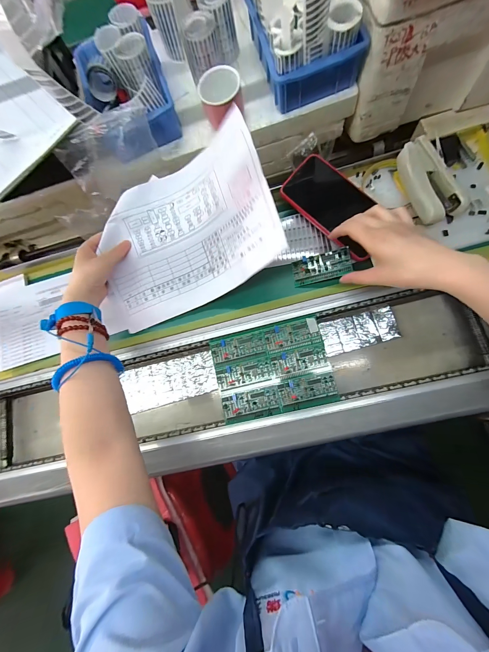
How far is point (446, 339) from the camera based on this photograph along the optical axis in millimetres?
463

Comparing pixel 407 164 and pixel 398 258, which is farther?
pixel 407 164

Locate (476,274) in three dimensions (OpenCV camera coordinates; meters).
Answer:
(0.215, -0.048, 0.248)

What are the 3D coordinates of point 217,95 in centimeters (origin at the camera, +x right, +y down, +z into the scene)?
(-4.0, -33.8, 39.3)

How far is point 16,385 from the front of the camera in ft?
1.506

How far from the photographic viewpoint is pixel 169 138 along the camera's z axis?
0.437m

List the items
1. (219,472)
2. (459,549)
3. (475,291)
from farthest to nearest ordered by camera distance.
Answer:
1. (219,472)
2. (475,291)
3. (459,549)

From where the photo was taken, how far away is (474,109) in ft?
1.506

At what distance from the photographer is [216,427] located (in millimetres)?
389

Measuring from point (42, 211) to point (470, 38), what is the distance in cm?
73.0

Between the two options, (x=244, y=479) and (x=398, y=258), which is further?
(x=244, y=479)

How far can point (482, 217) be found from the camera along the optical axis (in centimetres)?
36.7

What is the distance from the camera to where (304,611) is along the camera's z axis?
0.149 meters

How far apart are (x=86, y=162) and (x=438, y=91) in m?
0.567

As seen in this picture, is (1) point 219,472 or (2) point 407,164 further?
(1) point 219,472

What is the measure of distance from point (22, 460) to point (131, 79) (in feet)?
2.345

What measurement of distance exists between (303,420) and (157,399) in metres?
0.285

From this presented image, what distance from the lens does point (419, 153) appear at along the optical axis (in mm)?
360

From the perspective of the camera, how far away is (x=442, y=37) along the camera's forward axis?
0.346 meters

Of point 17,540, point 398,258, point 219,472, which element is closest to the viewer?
point 398,258

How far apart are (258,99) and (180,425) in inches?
22.93

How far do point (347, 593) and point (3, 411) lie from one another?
0.653 metres

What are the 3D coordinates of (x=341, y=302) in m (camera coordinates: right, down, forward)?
(0.143, -0.035, 0.394)
